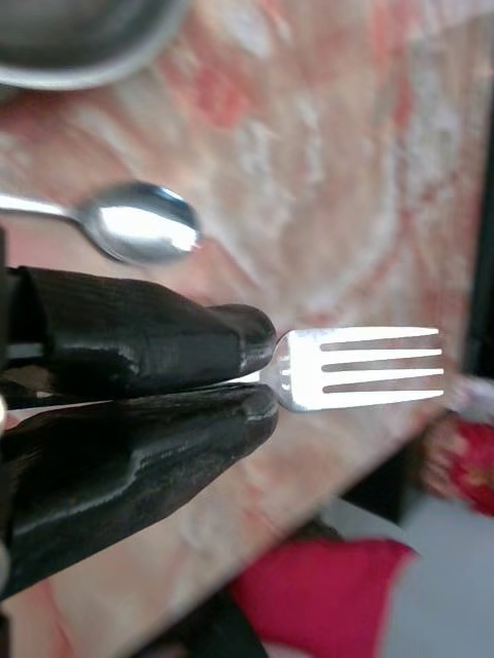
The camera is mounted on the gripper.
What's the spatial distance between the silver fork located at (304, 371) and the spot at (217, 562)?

Roughly 25.6 cm

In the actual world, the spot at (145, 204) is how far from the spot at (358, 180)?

Roughly 25.6 cm

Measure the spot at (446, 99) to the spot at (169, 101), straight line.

Roughly 47.3 cm

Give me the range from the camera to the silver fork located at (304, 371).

Roughly 11.5 cm

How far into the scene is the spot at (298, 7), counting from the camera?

Roughly 29.5 cm

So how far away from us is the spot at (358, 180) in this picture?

Roughly 39.0 cm

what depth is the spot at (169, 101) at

Roughly 22.4 cm

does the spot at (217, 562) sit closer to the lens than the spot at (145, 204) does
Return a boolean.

False

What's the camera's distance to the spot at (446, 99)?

Roughly 54.1 cm

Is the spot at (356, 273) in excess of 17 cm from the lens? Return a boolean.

True

